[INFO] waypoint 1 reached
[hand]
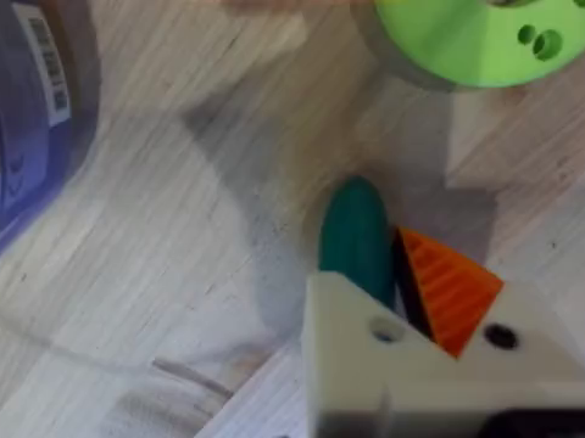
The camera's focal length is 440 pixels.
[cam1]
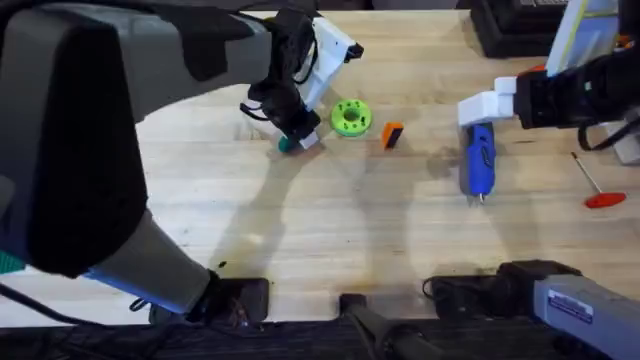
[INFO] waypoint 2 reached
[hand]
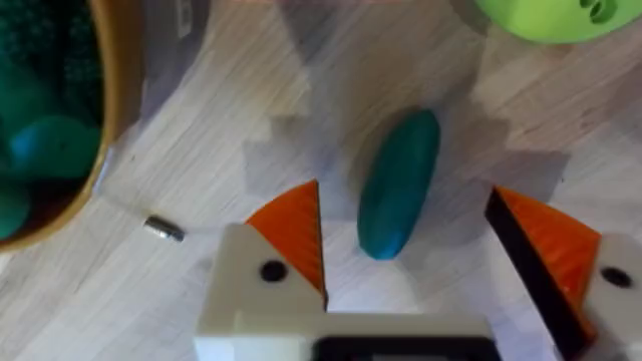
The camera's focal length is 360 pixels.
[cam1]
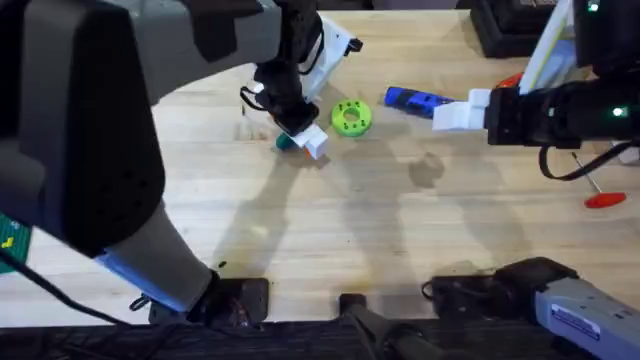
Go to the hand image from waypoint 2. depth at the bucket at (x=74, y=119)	10 centimetres
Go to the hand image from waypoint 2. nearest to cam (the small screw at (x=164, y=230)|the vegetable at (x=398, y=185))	the vegetable
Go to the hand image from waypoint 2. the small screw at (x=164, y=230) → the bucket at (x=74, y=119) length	14 centimetres
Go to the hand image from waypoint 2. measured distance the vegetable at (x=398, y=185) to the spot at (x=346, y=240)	7 centimetres
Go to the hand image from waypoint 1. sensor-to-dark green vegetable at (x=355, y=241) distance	18 centimetres
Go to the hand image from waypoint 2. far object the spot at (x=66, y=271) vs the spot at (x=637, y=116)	the spot at (x=66, y=271)
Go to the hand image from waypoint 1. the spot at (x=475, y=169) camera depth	19 centimetres
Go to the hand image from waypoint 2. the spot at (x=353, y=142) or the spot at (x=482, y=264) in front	the spot at (x=353, y=142)
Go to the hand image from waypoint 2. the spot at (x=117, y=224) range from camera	23 centimetres
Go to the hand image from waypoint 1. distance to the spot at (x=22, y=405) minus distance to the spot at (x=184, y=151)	5 centimetres
